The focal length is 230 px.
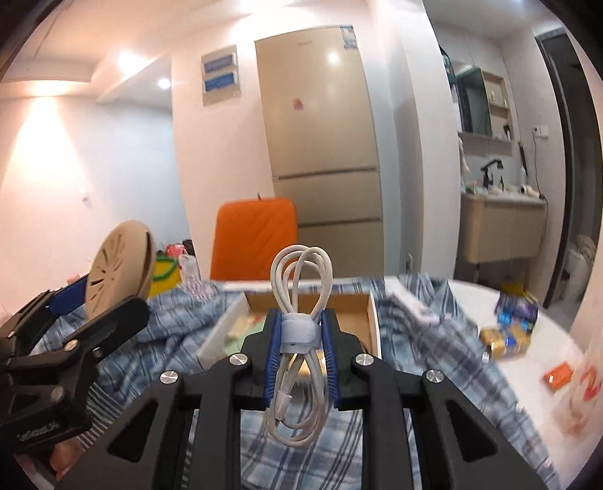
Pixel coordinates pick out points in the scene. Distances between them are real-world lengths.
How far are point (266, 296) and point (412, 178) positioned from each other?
118.6cm

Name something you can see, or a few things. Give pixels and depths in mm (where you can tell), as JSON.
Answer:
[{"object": "fridge", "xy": [324, 151], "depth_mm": 1021}, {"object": "orange chair", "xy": [254, 242], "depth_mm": 756}, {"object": "coiled white cable", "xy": [301, 340]}, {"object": "blue plaid shirt", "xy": [434, 340], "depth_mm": 259}, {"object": "cardboard box", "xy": [371, 325]}]

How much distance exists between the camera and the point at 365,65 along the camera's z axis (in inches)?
49.42

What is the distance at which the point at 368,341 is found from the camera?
323 mm

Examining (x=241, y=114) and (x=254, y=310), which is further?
(x=241, y=114)

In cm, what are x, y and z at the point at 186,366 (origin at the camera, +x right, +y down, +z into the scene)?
(-17.8, 18.5, 29.2)

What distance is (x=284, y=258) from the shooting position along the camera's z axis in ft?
0.467

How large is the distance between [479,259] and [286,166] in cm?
126.1

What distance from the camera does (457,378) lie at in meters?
0.199

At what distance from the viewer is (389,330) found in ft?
1.086

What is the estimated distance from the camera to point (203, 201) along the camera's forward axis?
1725mm

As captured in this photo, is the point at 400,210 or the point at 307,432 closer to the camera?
the point at 307,432

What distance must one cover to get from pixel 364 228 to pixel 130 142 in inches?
120.16

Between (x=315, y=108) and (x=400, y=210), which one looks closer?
(x=315, y=108)

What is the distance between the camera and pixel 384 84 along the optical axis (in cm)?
128.1

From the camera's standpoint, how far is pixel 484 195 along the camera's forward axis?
981 mm

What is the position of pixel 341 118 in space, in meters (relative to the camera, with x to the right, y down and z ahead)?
(0.184, -0.589, 0.959)

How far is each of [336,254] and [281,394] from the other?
3.583 feet
